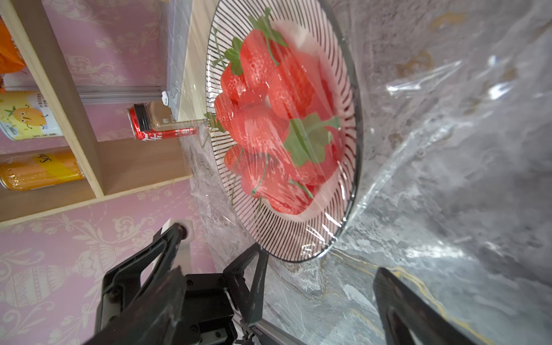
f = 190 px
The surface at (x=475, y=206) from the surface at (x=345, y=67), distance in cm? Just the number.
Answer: 8
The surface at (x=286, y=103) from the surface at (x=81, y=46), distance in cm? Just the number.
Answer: 73
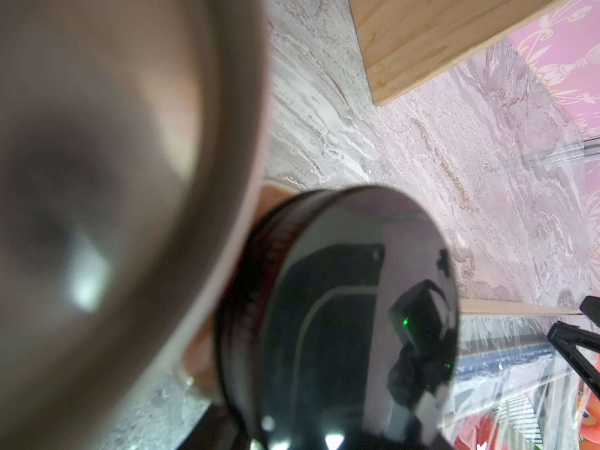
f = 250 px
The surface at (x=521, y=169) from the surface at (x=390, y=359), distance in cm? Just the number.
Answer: 42
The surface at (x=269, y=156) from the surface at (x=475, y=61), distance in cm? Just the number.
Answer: 30
